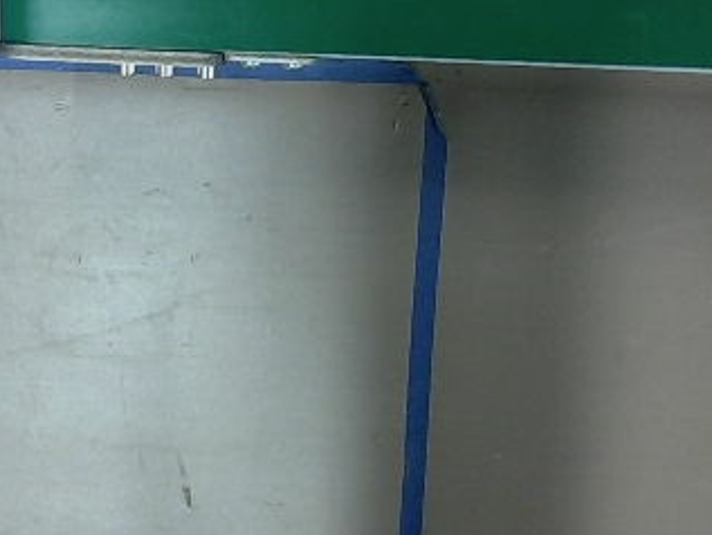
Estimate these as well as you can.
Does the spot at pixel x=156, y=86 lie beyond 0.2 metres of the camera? Yes.
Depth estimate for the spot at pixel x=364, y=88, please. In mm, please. It's roughly 431 millimetres from the lens.
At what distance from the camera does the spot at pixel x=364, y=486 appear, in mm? Its depth is about 477 millimetres.
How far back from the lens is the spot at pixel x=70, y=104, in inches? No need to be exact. Its depth is about 17 inches.
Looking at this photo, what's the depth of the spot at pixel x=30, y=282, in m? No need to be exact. 0.45 metres from the camera.
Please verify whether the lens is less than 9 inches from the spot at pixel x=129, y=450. No.
